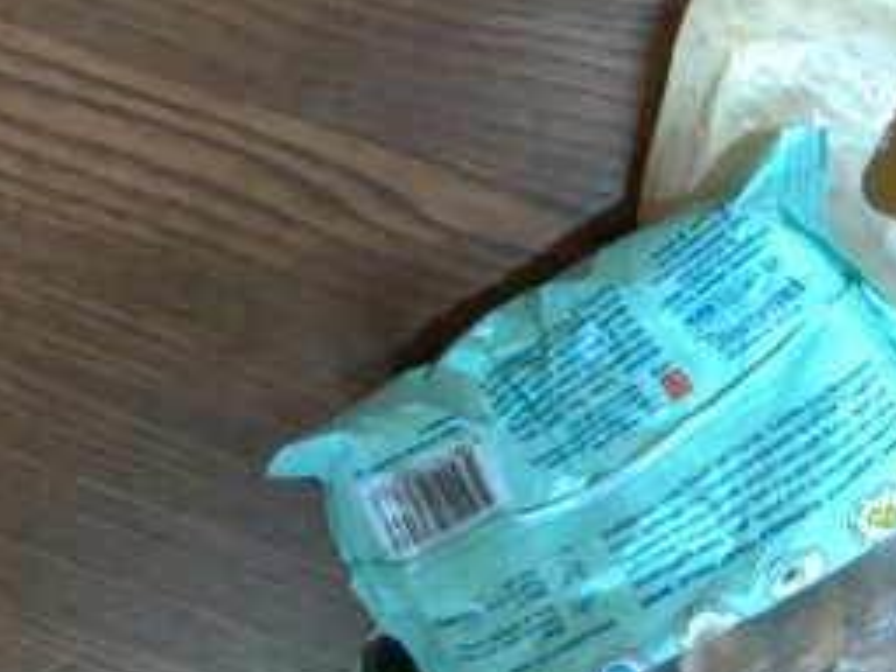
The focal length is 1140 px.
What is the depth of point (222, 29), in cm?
25.8
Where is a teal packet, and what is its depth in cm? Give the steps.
Pixel: (687, 421)
Opposite edges: (376, 618), (886, 305)
Apparent size = √((886 − 376)² + (618 − 305)²) = 598 px
Actual size ≈ 11.6 cm
Depth = focal length × actual size / apparent size = 1140 × 11.6 / 598 = 22.1 cm
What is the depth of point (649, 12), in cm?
24.7
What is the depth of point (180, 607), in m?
0.280
